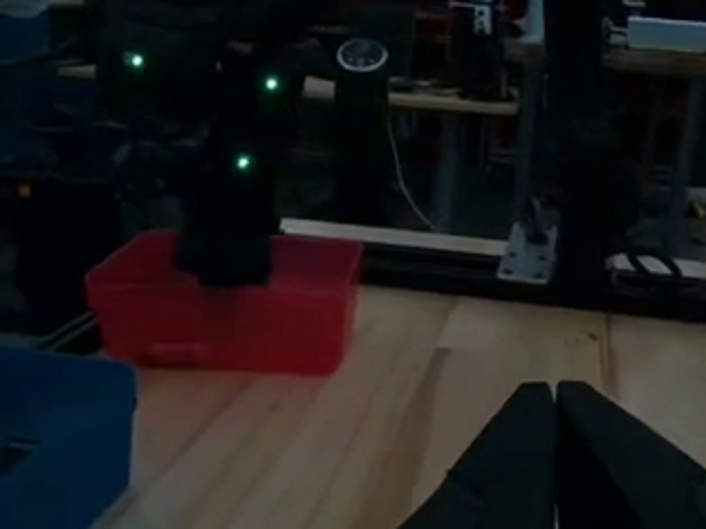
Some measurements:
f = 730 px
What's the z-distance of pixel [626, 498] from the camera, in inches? approx. 2.5in
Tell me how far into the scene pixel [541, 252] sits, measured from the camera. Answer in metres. approx. 0.740m
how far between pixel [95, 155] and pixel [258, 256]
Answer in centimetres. approx. 253.0cm
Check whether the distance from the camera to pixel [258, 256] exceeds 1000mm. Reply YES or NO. NO
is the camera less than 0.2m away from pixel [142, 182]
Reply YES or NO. NO
